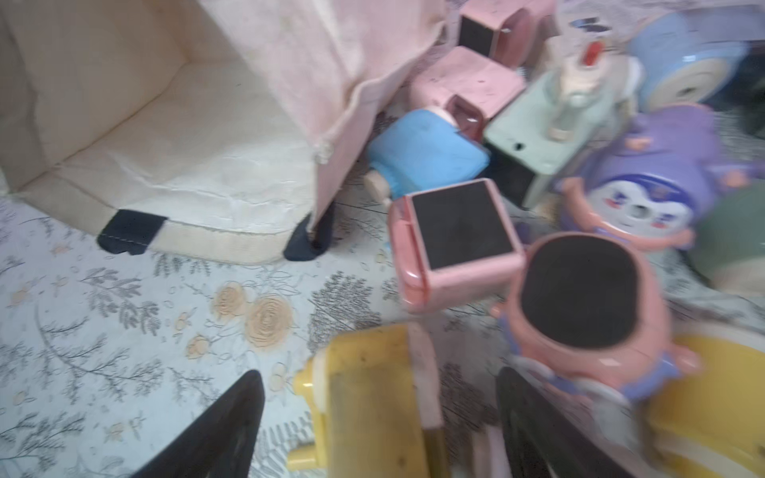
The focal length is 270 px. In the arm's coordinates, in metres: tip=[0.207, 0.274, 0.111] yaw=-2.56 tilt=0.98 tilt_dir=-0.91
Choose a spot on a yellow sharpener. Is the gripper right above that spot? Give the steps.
Yellow sharpener: pixel (372, 405)
Spot straight below the gripper: (391, 391)
Gap right in the picture ≈ -0.010 m
Gap up in the picture ≈ -0.006 m
Picture right, in the arm's axes = (cos(yaw), sin(yaw)) = (cos(-2.56), sin(-2.56)) = (-0.836, -0.549)
Picture up, in the arm's axes = (-sin(yaw), cos(yaw)) = (0.549, -0.836)
Move = gap right × picture right + gap up × picture up = -0.010 × (-0.836, -0.549) + (-0.006) × (0.549, -0.836) = (0.005, 0.011) m
New position = tip + move = (0.207, 0.274) + (0.005, 0.011) = (0.212, 0.285) m
Distance to move = √(0.005² + 0.011²) = 0.012 m
Lined up (within 0.02 m)? 0.012 < 0.02, so yes
